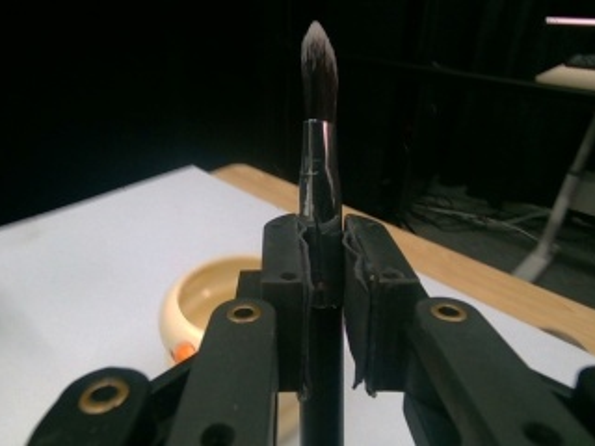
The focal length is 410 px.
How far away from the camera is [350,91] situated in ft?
5.202

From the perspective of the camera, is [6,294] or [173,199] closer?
[6,294]

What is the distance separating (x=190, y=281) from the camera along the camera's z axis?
273mm

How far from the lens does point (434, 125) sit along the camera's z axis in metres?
1.644

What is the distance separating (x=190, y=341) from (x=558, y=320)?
1.248ft

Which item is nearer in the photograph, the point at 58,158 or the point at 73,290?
the point at 73,290

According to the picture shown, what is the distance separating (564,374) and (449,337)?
353 millimetres

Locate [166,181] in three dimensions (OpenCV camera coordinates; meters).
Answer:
(-0.206, -0.066, 0.630)

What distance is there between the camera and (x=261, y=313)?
7.0 centimetres

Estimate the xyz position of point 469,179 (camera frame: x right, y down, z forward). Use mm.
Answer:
(896, -229, 2132)

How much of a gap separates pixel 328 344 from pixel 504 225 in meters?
2.048

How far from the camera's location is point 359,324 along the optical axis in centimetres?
8.1

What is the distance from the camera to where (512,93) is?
0.975m

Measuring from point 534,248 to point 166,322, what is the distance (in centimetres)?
190.1

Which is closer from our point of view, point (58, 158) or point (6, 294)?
point (6, 294)

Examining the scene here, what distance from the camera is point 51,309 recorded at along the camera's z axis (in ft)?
1.230

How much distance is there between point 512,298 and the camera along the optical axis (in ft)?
1.460

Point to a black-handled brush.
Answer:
(320, 119)
